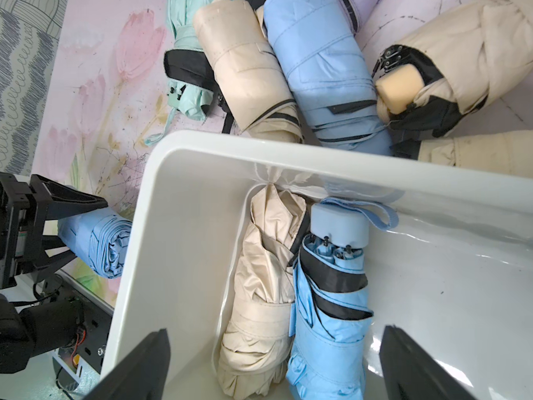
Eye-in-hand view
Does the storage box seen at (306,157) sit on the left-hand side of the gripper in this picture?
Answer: no
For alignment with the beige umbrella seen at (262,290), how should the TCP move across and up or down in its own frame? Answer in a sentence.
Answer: To center the beige umbrella seen at (262,290) on the tool axis, the gripper moves 0.9 centimeters left and 7.8 centimeters down.
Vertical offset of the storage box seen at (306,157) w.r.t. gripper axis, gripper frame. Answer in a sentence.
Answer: The up/down offset of the storage box seen at (306,157) from the tool axis, in the tool frame, is 4.8 centimeters up.
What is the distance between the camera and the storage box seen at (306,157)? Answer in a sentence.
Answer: The distance from the camera to the storage box seen at (306,157) is 12.4 centimeters.
